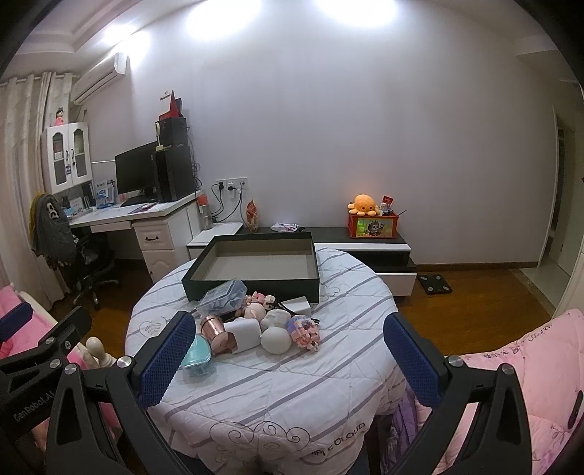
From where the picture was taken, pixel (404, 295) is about 1.36 m away.
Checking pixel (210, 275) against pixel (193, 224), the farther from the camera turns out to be pixel (193, 224).
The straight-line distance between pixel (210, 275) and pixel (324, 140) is 1.26 m.
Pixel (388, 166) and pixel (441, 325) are 1.14 m apart.
